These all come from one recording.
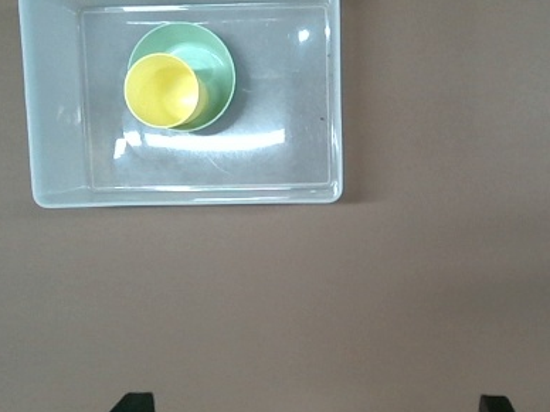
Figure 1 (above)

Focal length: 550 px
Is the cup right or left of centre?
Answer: Left
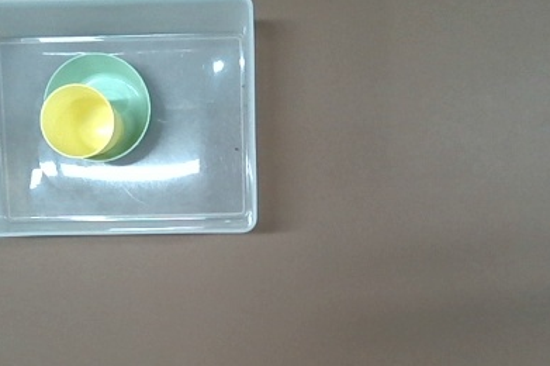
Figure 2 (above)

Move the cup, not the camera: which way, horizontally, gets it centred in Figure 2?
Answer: Right
